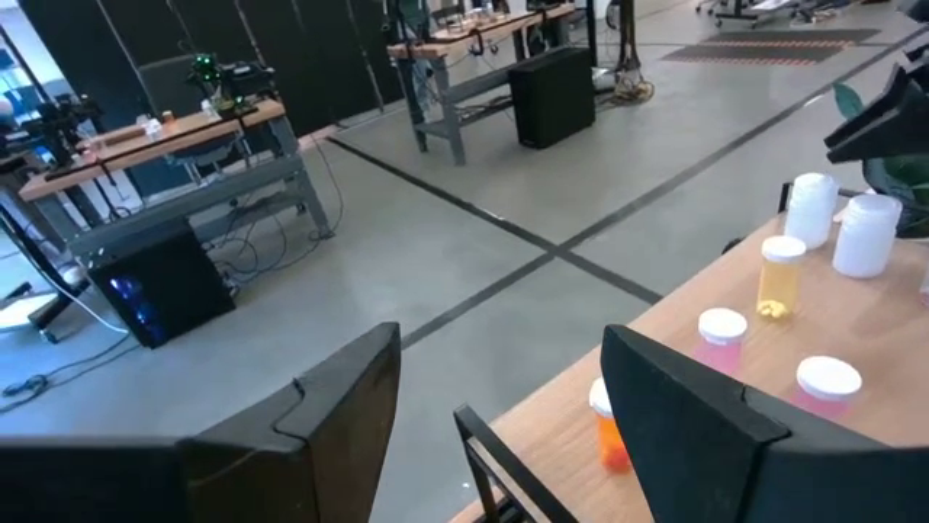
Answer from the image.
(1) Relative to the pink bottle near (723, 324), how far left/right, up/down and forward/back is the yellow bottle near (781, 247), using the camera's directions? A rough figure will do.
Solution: 3 inches right, 2 inches up and 2 inches forward
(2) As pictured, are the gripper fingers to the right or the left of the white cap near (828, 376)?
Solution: left
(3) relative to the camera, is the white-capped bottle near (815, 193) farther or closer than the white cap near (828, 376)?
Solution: farther
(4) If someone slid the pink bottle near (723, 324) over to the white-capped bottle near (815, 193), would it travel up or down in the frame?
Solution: up
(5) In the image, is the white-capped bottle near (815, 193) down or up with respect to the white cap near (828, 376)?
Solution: up
